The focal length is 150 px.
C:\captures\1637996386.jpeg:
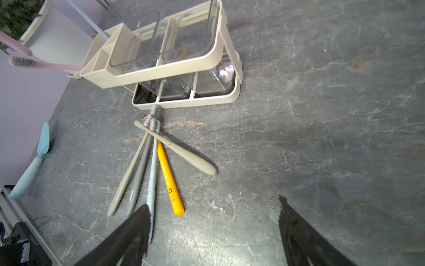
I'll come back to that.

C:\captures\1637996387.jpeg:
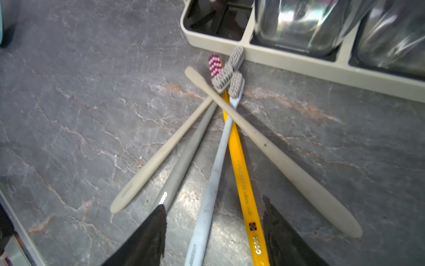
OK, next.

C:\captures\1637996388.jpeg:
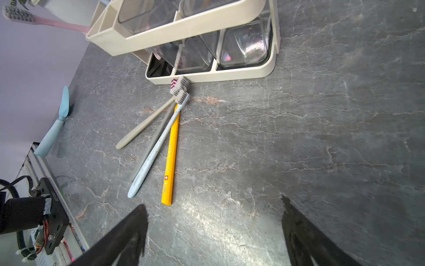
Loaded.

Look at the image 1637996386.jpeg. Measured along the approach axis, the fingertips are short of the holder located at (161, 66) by 12.8 centimeters.
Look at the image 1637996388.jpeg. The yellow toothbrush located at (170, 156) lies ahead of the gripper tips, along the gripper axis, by 11.7 centimeters.
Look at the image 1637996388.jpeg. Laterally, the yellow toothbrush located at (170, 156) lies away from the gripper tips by 6.5 centimeters to the left.
